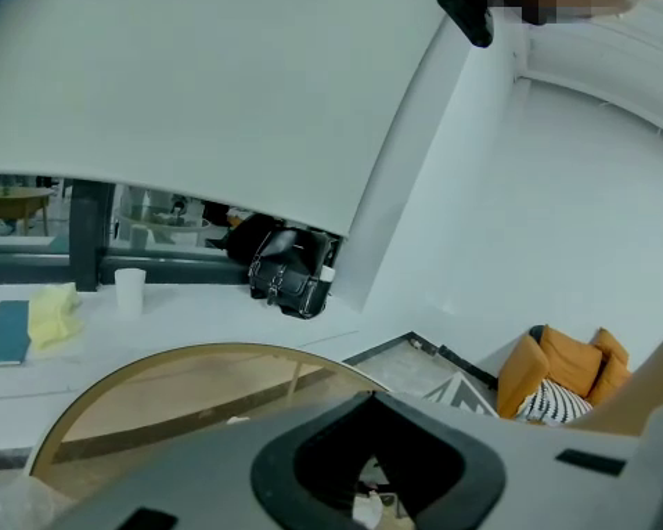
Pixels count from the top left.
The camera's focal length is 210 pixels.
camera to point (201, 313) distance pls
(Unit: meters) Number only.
0.543
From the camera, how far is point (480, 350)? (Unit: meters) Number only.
1.293
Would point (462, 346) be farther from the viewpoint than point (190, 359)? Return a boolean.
true
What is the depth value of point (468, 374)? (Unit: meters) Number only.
1.314
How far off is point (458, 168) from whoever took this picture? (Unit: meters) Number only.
0.973
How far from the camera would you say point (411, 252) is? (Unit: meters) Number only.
0.990
